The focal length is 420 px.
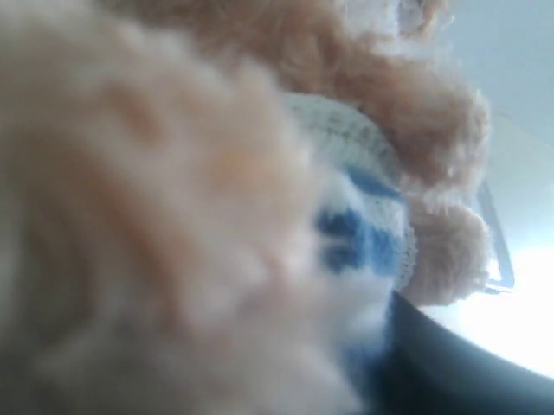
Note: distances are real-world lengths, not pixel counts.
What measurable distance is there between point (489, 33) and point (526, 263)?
14.18 inches

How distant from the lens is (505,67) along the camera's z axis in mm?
726

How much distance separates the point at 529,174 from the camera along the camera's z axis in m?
0.856

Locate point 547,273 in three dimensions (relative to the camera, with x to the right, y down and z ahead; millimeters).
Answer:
(451, 142, 714)

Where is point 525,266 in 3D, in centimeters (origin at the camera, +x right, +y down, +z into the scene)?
(38.8, 12.2, 66.9)

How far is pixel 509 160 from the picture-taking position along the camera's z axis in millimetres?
815

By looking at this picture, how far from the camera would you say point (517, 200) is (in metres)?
0.760

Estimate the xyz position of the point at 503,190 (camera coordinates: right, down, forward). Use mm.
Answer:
(389, 4, 734)

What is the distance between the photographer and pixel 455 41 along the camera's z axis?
65.4 cm

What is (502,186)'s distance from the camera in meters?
0.739

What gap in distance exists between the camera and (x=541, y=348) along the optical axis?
23.54 inches

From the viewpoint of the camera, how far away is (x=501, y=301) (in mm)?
578

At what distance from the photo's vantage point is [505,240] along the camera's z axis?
0.657 metres
